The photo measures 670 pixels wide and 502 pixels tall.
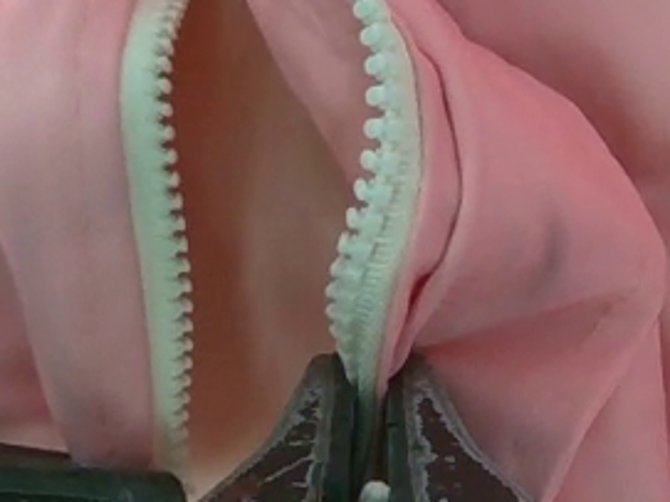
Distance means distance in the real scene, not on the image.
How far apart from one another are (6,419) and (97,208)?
42 mm

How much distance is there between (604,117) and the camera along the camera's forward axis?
0.566ft

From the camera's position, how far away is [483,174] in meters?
0.13

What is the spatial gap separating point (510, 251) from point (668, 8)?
6.1 centimetres

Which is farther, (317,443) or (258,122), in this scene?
(258,122)

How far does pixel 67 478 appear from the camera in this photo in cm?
15.0

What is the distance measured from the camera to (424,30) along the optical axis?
136 millimetres

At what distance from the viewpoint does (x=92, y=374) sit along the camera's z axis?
6.44 inches

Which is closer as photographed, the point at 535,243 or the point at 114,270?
the point at 535,243

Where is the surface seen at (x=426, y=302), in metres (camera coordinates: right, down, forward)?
(0.011, 0.006, 0.128)

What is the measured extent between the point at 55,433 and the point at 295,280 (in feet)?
0.16

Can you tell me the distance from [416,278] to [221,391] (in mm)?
58

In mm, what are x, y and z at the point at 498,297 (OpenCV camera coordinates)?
(21, 6, 136)

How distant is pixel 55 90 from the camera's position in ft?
0.53

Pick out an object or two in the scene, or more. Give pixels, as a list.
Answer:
- white zipper track [372,171]

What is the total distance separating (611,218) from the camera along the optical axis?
0.14 m

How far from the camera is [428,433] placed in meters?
0.11

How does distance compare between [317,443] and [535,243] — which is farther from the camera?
[535,243]
